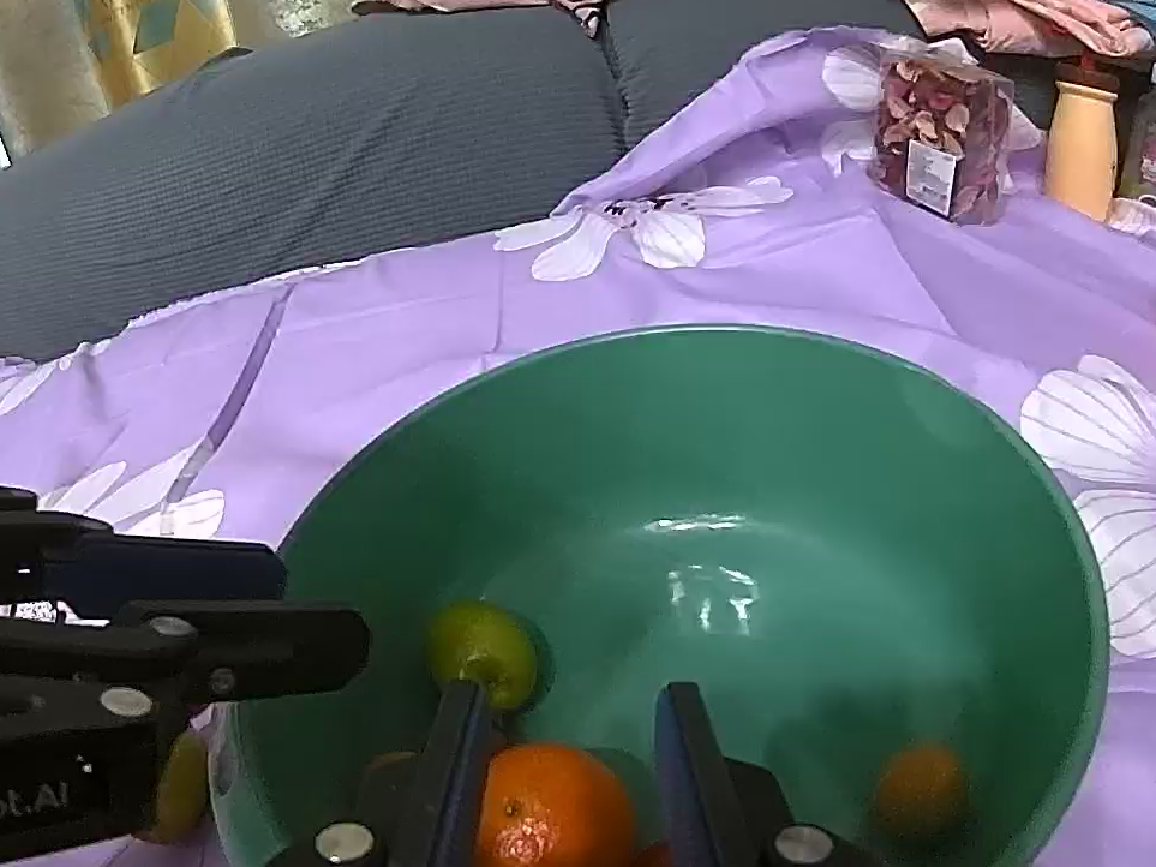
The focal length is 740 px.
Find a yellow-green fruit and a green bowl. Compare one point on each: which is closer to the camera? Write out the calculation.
Yellow-green fruit: pixel (475, 641), depth ≈ 21.4 cm
Green bowl: pixel (789, 521), depth ≈ 24.0 cm
Depths: 21.4 < 24.0
Closer to the camera: yellow-green fruit
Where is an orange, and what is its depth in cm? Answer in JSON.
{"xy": [556, 814], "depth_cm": 15.8}
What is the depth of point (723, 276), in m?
0.394
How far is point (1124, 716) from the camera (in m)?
0.180
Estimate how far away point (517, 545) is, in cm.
25.3
